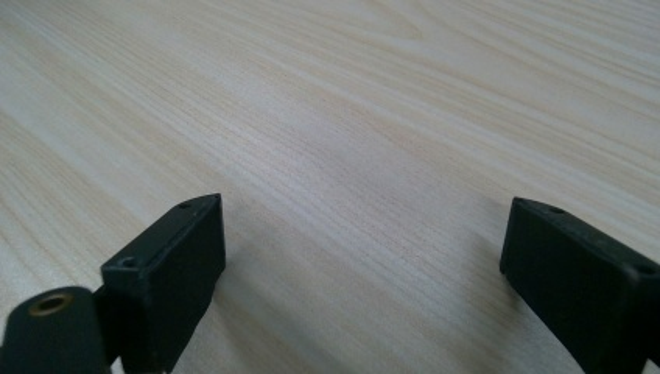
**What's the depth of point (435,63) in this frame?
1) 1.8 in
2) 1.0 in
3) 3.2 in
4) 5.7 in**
4)

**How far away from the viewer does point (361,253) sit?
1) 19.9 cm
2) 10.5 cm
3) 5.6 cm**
2)

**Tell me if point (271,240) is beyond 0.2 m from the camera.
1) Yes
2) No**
2)

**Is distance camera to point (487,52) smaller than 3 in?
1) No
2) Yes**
1)

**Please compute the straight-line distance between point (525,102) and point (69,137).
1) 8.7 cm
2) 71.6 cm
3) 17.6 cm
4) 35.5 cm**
3)

